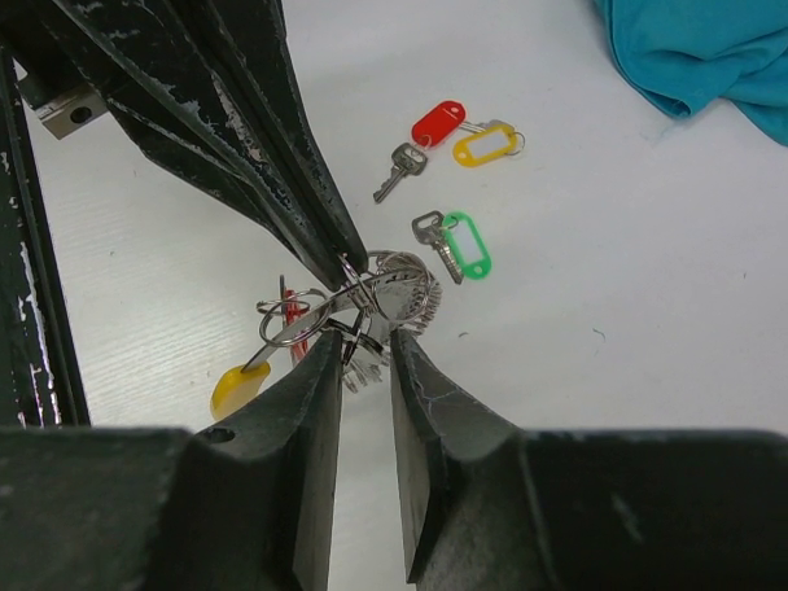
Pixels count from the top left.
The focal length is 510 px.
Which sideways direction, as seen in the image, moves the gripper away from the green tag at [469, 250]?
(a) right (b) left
b
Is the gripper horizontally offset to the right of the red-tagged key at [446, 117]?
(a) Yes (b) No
b
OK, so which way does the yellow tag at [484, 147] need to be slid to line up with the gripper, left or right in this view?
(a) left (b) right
a
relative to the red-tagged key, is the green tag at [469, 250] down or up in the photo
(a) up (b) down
b
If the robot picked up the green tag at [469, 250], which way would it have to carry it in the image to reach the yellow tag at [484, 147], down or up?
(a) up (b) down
a
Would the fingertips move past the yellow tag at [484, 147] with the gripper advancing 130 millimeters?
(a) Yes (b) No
b
